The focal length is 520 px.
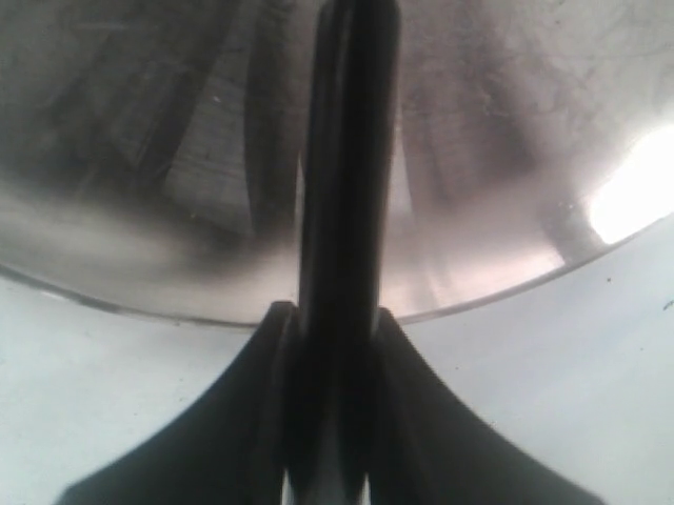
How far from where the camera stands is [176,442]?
0.227ft

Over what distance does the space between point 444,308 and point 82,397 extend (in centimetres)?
10.4

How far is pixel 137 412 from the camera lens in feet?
0.476

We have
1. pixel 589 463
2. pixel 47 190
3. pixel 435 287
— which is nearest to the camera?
pixel 47 190

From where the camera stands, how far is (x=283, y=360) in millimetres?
98

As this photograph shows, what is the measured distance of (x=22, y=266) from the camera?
119 millimetres

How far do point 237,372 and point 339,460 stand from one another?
0.031 metres

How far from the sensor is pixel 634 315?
0.180 m

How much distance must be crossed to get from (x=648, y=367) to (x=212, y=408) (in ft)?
0.592

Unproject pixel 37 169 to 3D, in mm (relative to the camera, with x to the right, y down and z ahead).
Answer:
(-63, -13, 110)

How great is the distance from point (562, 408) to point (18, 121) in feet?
0.635

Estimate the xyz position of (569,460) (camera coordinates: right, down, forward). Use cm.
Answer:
(9.4, 9.3, 21.1)

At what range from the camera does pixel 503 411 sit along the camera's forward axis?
0.186 meters

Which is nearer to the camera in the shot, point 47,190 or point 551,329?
point 47,190

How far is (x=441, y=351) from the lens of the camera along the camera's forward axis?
165mm

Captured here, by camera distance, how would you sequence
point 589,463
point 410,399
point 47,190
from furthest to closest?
point 589,463 > point 47,190 > point 410,399

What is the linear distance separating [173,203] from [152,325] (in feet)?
0.115

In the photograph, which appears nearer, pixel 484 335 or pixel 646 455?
pixel 484 335

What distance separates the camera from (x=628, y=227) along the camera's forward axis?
160 millimetres

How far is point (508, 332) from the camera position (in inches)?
6.64

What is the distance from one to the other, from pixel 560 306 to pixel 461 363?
0.121 ft

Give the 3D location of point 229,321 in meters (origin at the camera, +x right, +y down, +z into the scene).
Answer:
(-0.029, 0.025, 0.140)
